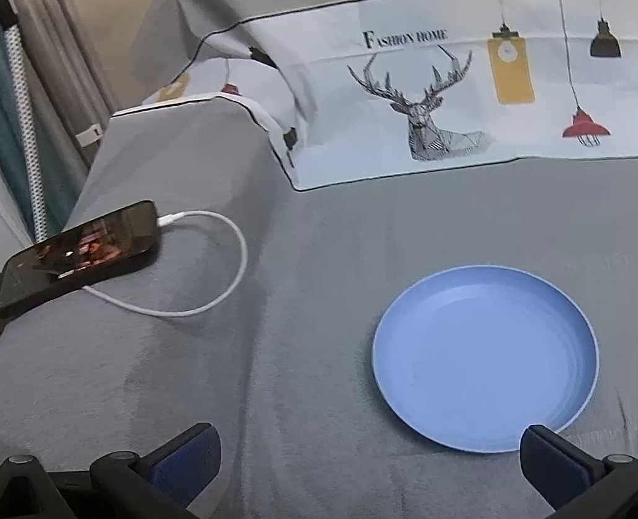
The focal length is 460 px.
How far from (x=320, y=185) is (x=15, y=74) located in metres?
0.544

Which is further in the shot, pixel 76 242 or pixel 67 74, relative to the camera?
pixel 67 74

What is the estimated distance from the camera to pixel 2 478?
2.91 inches

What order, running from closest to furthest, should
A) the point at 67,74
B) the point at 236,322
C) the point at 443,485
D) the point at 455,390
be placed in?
the point at 443,485, the point at 455,390, the point at 236,322, the point at 67,74

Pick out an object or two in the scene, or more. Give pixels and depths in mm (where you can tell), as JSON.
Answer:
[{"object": "empty blue plate", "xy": [485, 359], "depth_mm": 383}, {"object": "white charging cable", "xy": [244, 254]}, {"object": "stand", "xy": [15, 58], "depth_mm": 576}, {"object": "phone", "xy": [80, 255], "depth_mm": 351}]

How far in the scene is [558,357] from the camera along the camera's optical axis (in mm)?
360

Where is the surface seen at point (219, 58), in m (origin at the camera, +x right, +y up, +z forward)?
(-0.163, 0.322, 0.678)

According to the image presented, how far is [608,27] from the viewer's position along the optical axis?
56.3 centimetres

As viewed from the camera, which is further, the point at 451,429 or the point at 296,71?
the point at 296,71

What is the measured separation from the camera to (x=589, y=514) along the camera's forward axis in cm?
6.1

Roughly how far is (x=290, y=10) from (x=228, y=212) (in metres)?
0.390

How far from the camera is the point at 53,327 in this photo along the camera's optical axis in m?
0.314

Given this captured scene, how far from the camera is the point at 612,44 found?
22.56 inches

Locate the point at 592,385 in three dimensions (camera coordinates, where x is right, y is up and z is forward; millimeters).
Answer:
(221, -98, 317)

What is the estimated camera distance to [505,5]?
1.949 ft

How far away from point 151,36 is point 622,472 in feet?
2.846

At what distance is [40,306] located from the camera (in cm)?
33.1

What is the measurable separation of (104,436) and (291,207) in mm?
415
